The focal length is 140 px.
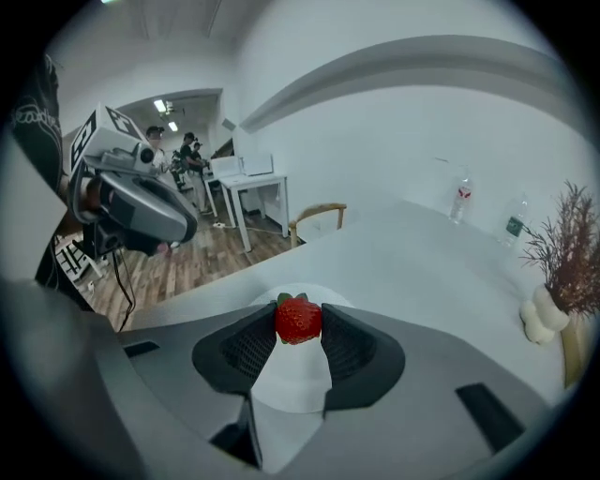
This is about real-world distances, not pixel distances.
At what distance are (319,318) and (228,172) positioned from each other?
200.6 centimetres

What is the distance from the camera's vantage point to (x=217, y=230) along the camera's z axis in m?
1.992

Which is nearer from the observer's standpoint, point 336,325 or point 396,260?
point 336,325

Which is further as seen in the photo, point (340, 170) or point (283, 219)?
point (283, 219)

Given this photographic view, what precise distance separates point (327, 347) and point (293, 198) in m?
1.429

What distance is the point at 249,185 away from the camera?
4.000ft

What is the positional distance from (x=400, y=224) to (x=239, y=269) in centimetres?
133.2

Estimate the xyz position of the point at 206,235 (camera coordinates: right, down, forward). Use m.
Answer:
(-1.362, -0.019, 1.865)

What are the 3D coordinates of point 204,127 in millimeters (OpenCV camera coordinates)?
(-3433, -3997, 3785)

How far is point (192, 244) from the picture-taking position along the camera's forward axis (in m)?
1.689

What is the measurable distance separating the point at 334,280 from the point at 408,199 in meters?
0.660

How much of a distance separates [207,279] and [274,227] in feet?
3.627

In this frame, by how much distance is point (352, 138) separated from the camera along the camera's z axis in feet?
2.304

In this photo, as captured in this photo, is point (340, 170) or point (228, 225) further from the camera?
point (228, 225)

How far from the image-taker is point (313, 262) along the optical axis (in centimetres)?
26.6

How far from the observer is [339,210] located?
0.791 m

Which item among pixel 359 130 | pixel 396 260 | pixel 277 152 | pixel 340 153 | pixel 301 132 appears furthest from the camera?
pixel 277 152

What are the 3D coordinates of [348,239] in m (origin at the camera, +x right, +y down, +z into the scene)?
(0.117, 0.006, 0.330)

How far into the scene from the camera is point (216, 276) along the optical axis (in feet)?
4.011

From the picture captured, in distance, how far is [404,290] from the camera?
0.195 metres

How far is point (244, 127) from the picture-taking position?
5.569 ft

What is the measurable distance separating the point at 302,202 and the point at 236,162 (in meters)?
1.101

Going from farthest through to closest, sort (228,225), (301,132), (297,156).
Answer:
(228,225) > (297,156) > (301,132)
